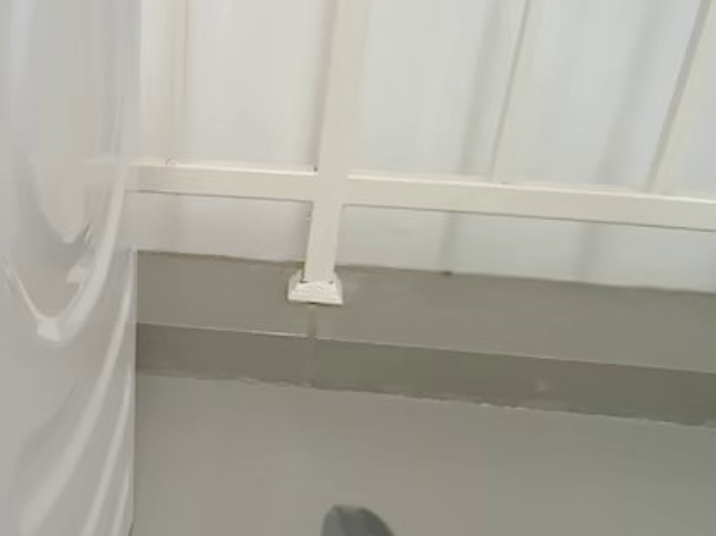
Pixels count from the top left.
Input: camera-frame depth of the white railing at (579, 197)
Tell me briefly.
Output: Estimated at 44.9 inches.
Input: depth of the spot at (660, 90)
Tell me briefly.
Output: Estimated at 46.5 inches.
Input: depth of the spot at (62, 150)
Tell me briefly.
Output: Estimated at 16.2 inches.
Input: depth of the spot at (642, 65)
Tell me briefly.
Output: Estimated at 46.0 inches.
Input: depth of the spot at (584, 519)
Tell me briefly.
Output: Estimated at 36.2 inches.
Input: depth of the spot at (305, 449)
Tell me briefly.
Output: Estimated at 37.2 inches.
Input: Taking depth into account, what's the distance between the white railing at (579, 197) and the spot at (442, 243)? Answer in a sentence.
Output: That's roughly 8.3 inches.
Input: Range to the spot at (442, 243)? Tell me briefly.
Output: Around 50.9 inches.
